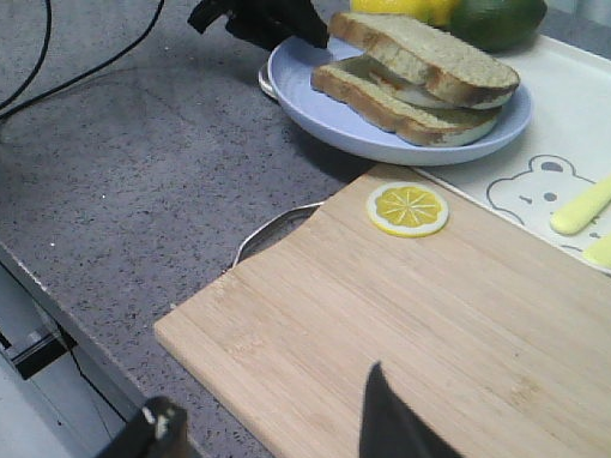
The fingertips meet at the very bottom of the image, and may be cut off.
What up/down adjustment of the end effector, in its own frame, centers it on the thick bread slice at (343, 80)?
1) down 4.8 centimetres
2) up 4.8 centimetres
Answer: 2) up 4.8 centimetres
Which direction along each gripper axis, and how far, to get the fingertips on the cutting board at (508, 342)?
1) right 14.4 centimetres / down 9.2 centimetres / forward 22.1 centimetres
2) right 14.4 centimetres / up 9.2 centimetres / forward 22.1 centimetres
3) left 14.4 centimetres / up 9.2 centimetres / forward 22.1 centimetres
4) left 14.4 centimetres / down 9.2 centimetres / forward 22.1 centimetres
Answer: 1) right 14.4 centimetres / down 9.2 centimetres / forward 22.1 centimetres
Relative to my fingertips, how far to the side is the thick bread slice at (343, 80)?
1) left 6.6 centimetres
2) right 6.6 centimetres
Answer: 2) right 6.6 centimetres
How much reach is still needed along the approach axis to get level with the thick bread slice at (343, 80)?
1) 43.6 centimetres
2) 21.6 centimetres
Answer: 1) 43.6 centimetres
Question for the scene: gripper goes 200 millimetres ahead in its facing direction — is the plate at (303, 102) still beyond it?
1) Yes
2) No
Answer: 1) Yes
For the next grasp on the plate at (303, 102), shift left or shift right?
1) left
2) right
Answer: 2) right
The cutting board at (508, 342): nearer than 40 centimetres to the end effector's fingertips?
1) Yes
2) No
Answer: 1) Yes
